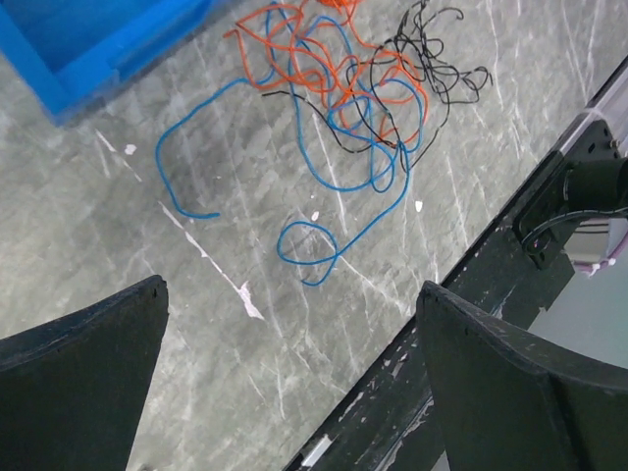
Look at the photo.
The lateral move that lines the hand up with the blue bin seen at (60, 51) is 15 cm left.
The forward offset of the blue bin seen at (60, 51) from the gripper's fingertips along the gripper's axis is 16 cm.
